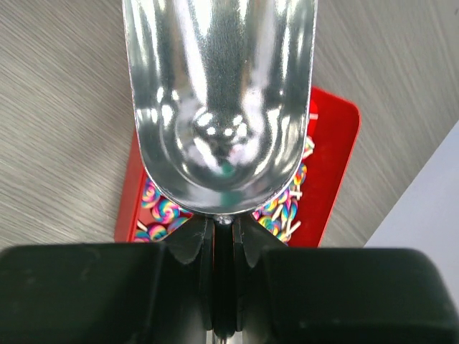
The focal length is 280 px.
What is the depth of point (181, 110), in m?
0.110
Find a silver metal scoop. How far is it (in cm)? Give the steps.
Pixel: (220, 67)
Endpoints: (134, 107), (308, 107)
Size in the image = 308 − 134 = 174 px
Actual size ≈ 6.8 cm
Depth = focal length × actual size / size in the image = 280 × 6.8 / 174 = 10.9 cm
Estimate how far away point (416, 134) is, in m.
0.392
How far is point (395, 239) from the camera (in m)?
0.434
